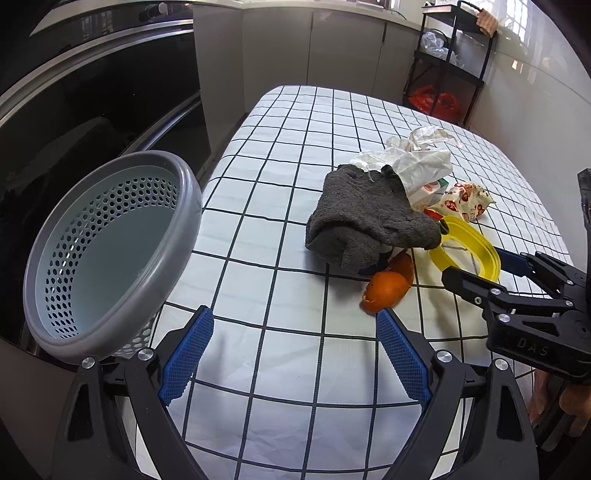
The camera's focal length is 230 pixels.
What's the camera's distance to the surface at [325, 102]? -> The surface at [325, 102] appears at a camera distance of 39.6 cm.
What is the Euclidean distance between the rough dark terry towel at pixel [366, 218] and the surface at [384, 365]? Not visible? Then just say "n/a". -> The 3D distance between the rough dark terry towel at pixel [366, 218] and the surface at [384, 365] comes to 9.8 cm.
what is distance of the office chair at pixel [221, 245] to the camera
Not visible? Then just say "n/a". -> n/a
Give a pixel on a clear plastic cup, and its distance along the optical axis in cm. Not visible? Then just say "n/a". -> n/a
Locate the perforated matt grey plastic basket and estimate the distance from the camera (cm). Not visible? Then just say "n/a". -> [111, 255], 28.4 cm
